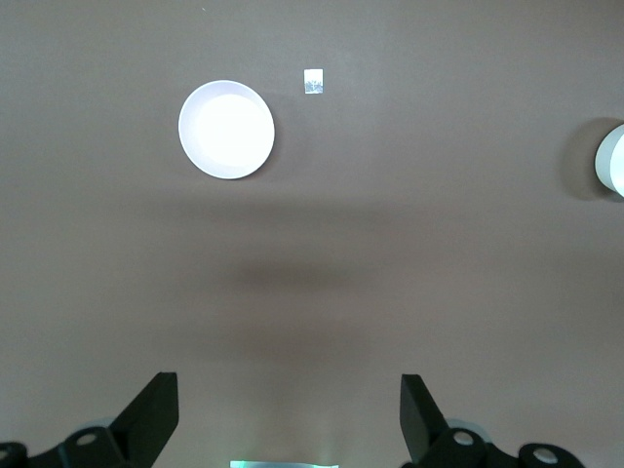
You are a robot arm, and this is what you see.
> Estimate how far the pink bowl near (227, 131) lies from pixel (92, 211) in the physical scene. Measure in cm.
23.0 centimetres
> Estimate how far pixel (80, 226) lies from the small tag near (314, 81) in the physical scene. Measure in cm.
39.3 centimetres
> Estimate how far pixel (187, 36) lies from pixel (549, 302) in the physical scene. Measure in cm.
66.1 centimetres
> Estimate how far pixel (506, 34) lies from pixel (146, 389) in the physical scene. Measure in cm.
57.0 centimetres
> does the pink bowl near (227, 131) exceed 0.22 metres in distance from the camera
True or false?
True
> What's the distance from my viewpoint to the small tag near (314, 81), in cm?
49.9 centimetres
